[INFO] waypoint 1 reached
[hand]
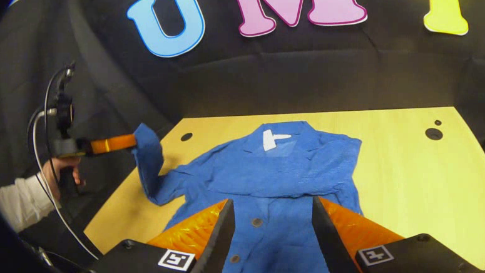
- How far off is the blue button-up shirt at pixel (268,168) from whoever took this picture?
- 53.1 centimeters
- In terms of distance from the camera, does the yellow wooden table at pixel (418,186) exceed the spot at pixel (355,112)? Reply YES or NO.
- NO
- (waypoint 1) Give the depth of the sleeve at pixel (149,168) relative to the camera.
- 51.5 centimeters
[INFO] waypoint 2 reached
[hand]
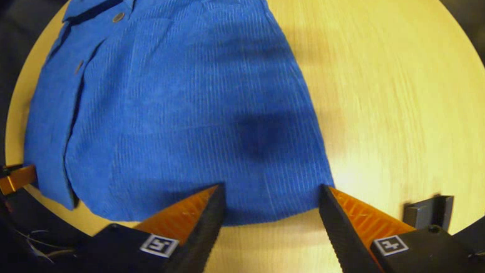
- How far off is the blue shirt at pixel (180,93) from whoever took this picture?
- 16.9 centimeters
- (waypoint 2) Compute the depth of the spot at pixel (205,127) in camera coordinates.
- 16.1 centimeters
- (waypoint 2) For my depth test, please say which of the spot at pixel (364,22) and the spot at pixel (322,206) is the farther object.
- the spot at pixel (364,22)
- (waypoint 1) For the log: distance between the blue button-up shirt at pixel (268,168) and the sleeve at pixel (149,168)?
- 33.0 centimeters
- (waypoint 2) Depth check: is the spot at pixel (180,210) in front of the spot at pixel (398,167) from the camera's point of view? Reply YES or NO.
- YES
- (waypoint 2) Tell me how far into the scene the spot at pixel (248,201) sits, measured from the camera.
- 14.8 centimeters
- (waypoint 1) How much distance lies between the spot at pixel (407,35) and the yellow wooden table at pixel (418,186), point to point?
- 42.7 centimeters
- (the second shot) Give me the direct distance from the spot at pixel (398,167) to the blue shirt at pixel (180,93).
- 20.7 centimeters
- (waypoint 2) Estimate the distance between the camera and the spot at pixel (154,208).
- 15.4 centimeters
